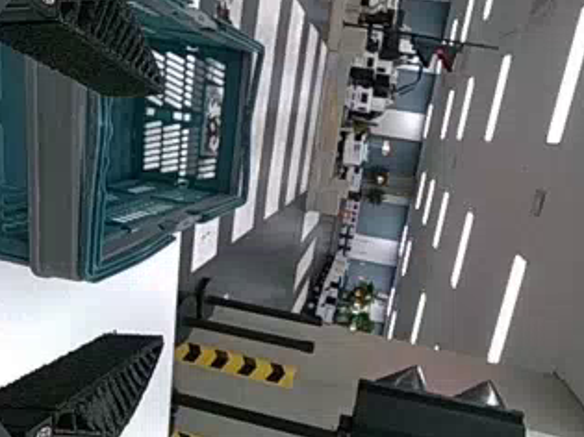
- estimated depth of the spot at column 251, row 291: 435.8cm
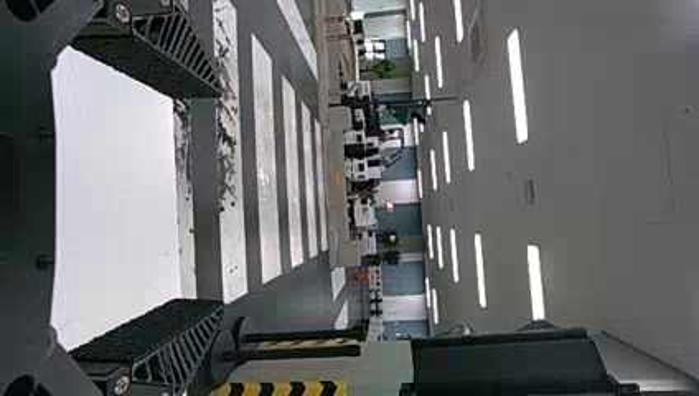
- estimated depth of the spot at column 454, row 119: 767.8cm
